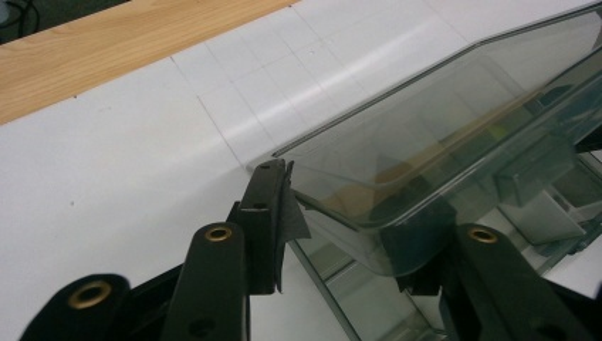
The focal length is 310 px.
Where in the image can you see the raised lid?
[439, 134]

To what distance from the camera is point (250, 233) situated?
79 millimetres
